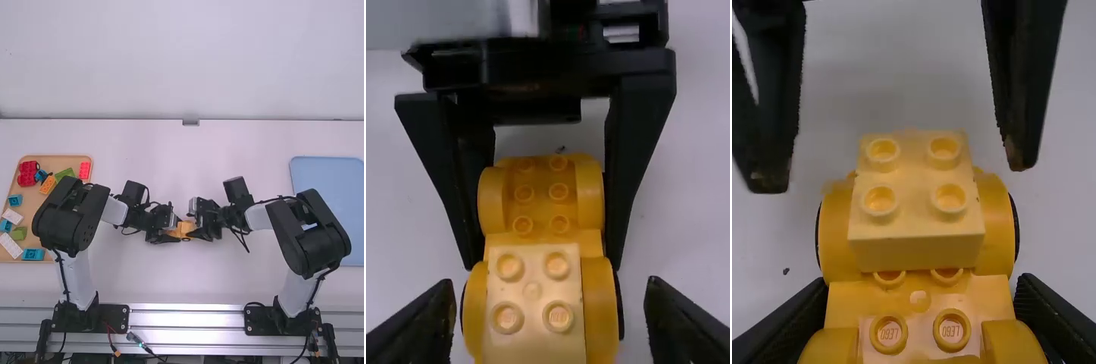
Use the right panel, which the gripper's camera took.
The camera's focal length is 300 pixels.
Question: Does the width of the pale yellow four-stud block located at (918, 197) exceed 0.02 m?
Answer: Yes

Question: What's the z-distance of the pale yellow four-stud block located at (918, 197) from the camera in meters?
Answer: 0.076 m

